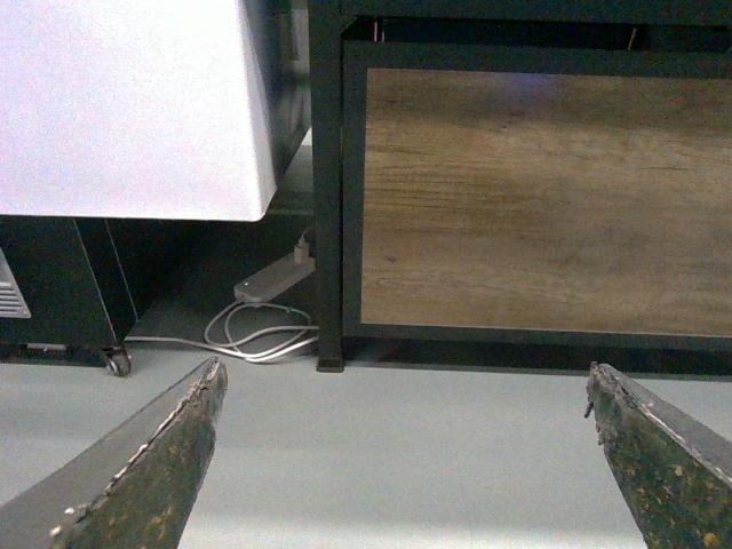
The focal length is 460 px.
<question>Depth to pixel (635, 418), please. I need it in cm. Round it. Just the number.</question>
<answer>8</answer>
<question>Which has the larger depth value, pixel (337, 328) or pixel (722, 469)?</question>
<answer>pixel (337, 328)</answer>
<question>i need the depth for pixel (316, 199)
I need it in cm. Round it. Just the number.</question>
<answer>63</answer>
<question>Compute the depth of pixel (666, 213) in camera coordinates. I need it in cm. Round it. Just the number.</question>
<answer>63</answer>
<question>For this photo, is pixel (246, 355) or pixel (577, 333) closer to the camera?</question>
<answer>pixel (577, 333)</answer>
